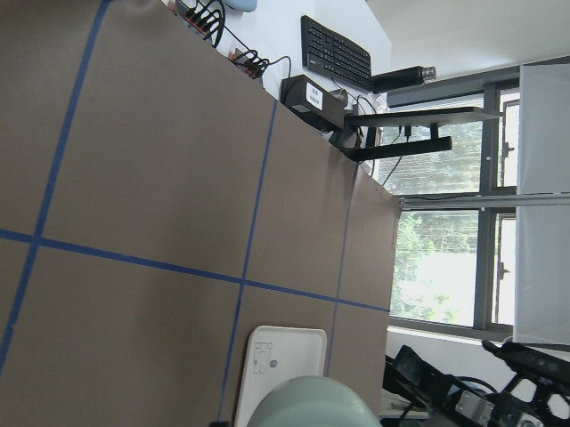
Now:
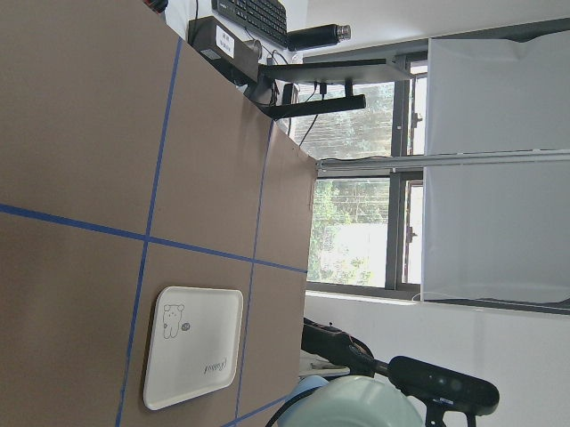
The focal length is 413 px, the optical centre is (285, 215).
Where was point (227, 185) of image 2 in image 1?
[313, 229]
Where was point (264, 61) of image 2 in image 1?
[350, 108]
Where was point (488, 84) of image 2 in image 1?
out of view
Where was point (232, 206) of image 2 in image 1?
[317, 249]
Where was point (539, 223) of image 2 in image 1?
out of view
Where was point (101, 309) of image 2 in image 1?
[203, 345]
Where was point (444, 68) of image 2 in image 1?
[539, 95]
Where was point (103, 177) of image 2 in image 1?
[209, 229]
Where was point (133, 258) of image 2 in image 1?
[230, 300]
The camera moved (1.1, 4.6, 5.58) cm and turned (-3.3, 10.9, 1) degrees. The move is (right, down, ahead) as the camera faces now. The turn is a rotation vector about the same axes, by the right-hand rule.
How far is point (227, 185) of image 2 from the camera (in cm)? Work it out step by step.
Match in image 1: (313, 229)
Lens distortion: small
With the camera's turn undone = (313, 229) rotated by (3.3, -10.9, -1) degrees = (234, 205)
Disparity in y = 205 − 185 = 20 px
Pixels from centre = 205 − 215 = -10 px
Depth = (focal length × move down − pixels from centre × move ahead) / disparity = (413 × 4.6 − (-10) × 5.58) / 20 = (1899.8 − (-55.8)) / 20 = 1955.6 / 20 = 97.8 cm
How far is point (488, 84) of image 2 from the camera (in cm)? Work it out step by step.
Match in image 1: out of view, so can't triangulate
Estimated depth ≈ 261.3 cm
